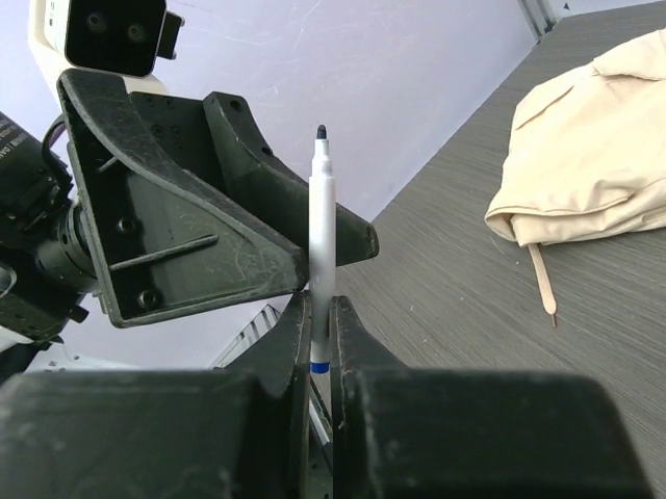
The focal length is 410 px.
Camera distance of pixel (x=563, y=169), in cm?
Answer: 42.8 cm
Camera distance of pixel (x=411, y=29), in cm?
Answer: 67.9 cm
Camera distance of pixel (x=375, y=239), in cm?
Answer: 16.3 cm
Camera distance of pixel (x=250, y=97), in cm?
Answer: 63.5 cm
